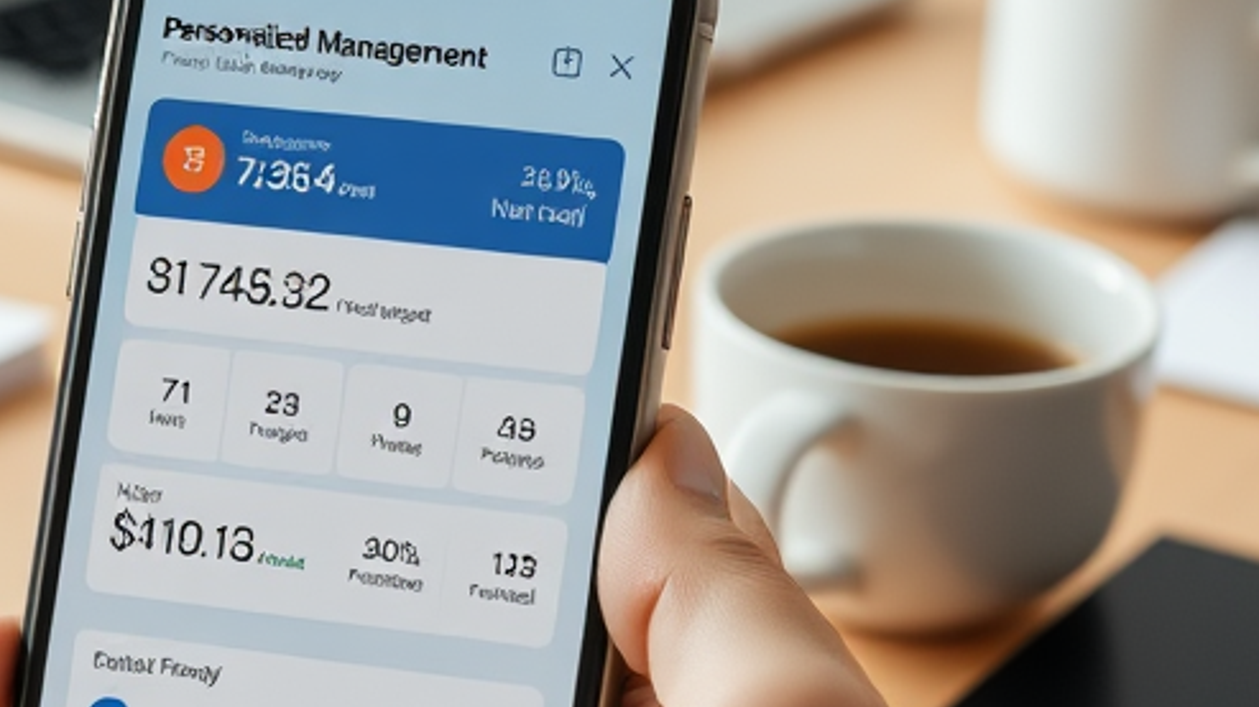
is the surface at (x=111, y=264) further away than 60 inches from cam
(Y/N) N
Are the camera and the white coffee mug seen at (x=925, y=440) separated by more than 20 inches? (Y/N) Y
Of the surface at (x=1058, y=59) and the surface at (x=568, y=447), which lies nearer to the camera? surface at (x=568, y=447)
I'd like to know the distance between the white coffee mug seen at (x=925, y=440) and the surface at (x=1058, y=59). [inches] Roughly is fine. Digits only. 14
